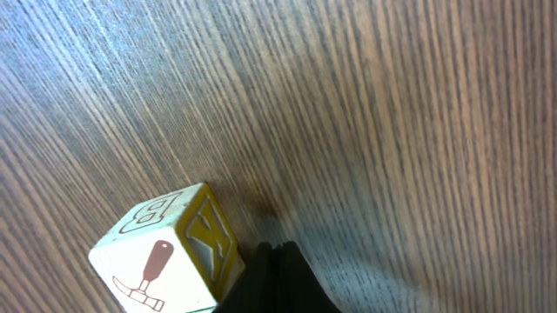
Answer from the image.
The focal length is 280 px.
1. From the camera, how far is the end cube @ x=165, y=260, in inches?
That's 3.2 in.
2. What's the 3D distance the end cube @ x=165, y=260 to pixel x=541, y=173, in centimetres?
~12.4 cm
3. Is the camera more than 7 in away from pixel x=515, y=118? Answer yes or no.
no
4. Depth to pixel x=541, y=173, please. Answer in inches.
Roughly 3.7 in from the viewpoint.
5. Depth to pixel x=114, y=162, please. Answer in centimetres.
Somewhere near 10.4 cm.
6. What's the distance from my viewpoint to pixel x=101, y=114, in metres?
It's about 0.098 m away.
